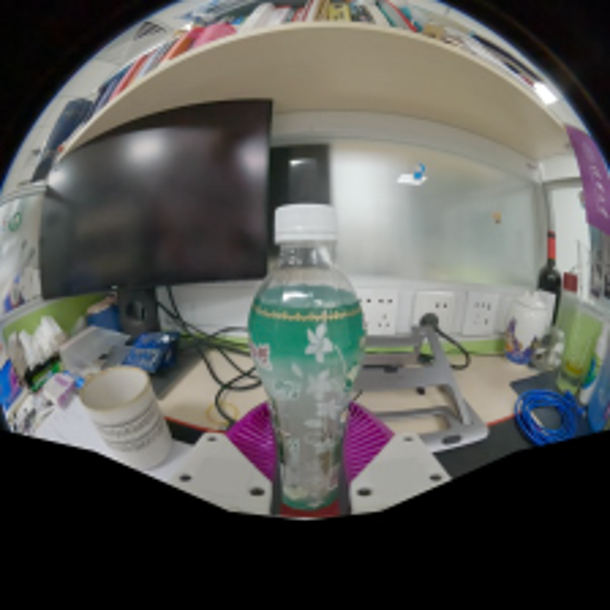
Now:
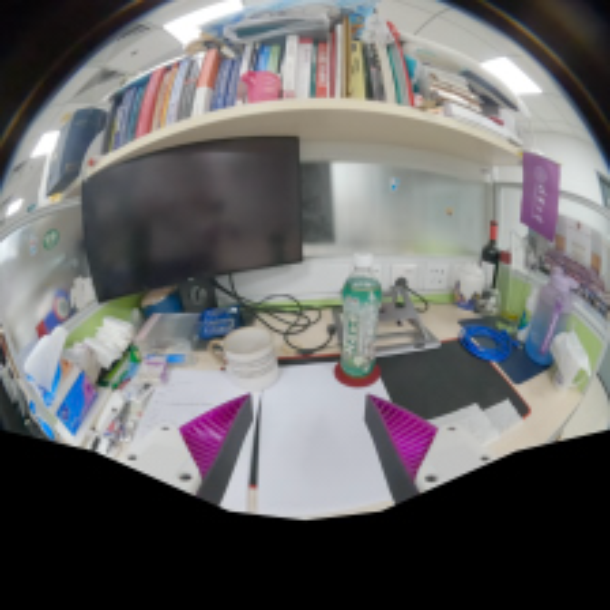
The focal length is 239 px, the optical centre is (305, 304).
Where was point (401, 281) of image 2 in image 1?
[429, 320]
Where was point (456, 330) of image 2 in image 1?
[509, 402]
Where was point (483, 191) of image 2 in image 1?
[532, 195]
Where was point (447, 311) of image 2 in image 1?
[495, 368]
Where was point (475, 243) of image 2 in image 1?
[527, 268]
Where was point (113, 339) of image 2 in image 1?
[42, 340]
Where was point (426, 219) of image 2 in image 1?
[466, 226]
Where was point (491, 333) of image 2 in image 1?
[556, 400]
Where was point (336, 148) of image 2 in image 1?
[332, 122]
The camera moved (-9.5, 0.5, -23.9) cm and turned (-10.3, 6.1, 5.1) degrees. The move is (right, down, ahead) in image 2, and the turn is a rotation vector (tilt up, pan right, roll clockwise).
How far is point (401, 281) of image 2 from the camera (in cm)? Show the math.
Match in image 1: (429, 320)
Lens distortion: too large to triangulate
Depth by eye ≈ 63.4 cm
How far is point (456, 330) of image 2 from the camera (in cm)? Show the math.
Match in image 1: (509, 402)
Lens distortion: too large to triangulate
Depth by eye ≈ 52.0 cm
